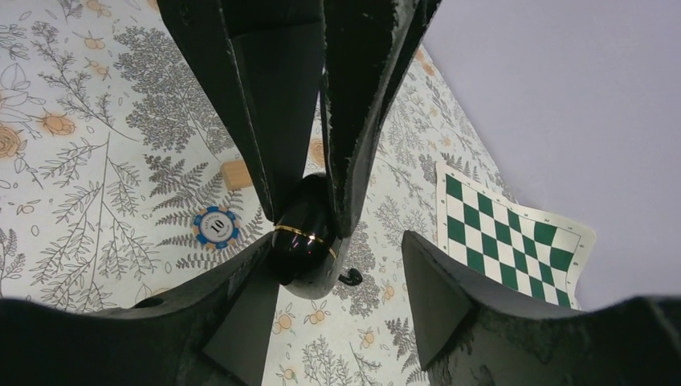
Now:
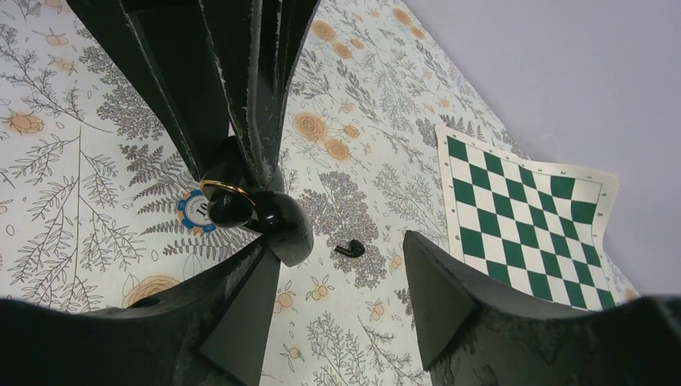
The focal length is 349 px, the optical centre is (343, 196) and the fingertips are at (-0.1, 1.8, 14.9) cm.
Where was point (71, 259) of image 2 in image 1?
[90, 264]
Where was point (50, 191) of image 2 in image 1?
[75, 195]
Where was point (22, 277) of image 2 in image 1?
[43, 278]
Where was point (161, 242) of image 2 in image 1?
[175, 255]
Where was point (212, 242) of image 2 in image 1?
[222, 259]
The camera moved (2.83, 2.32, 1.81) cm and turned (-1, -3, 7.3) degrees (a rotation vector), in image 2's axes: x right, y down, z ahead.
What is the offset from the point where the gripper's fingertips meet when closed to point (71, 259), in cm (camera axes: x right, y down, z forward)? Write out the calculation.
Same point in image 1: (90, 264)
Lens distortion: small
With the camera's turn undone = (90, 264) rotated by (1, 3, -7.3) degrees = (127, 285)
Disparity in x = 127 - 71 = 56 px
Pixels from centre = 127 - 343 = -216 px
Depth = (focal length · move right - pixels from centre · move ahead) / disparity = (349 · 2.83 - (-216) · 1.81) / 56 = (987.67 - (-390.96)) / 56 = 1378.63 / 56 = 24.6 cm
Right of the camera ≈ -19.5 cm
Down from the camera ≈ 4.5 cm
From the fingertips = (right, down, depth) - fingertips = (-19.5, 4.5, 24.6) - (-0.1, 1.8, 14.9) = (-19.4, 2.7, 9.7) cm
Would closing now pinch that exact spot? no
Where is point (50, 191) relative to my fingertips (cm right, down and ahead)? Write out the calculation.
Same point in image 1: (75, 195)
Lens distortion: small
With the camera's turn undone = (75, 195) rotated by (1, 3, -7.3) degrees = (105, 221)
Disparity in x = 105 - 50 = 55 px
Pixels from centre = 105 - 343 = -238 px
Depth = (focal length · move right - pixels from centre · move ahead) / disparity = (349 · 2.83 - (-238) · 1.81) / 55 = (987.67 - (-430.78)) / 55 = 1418.45 / 55 = 25.8 cm
Right of the camera ≈ -22.1 cm
Down from the camera ≈ -0.4 cm
From the fingertips = (right, down, depth) - fingertips = (-22.1, -0.4, 25.8) - (-0.1, 1.8, 14.9) = (-22.0, -2.2, 10.9) cm
Would closing now pinch that exact spot? no
